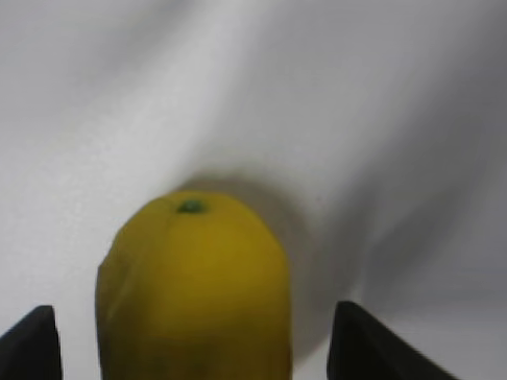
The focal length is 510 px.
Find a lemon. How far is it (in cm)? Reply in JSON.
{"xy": [194, 334], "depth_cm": 9.9}
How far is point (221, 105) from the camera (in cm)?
12.6
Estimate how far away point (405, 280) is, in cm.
13.4
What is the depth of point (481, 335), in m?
0.136
